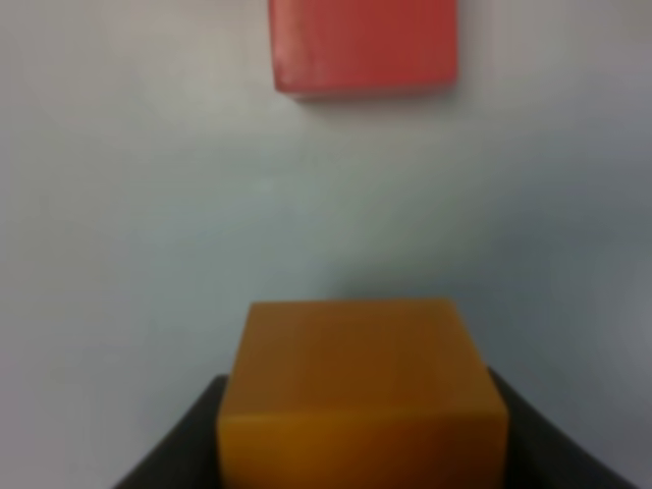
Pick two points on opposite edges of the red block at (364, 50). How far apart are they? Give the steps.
Real size ~ 4.0 cm
Edges: (271, 50), (457, 50)
Apparent size = 457 - 271 = 186 px
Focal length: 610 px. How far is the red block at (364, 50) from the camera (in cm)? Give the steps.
Distance from the camera = focal length * real size / apparent size = 610 * 4.0 / 186 = 13.1 cm
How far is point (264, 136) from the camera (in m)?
0.175
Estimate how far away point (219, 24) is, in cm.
17.1
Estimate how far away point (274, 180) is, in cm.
17.7
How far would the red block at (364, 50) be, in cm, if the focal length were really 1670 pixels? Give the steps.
Distance from the camera = focal length * real size / apparent size = 1670 * 4.0 / 186 = 35.9 cm
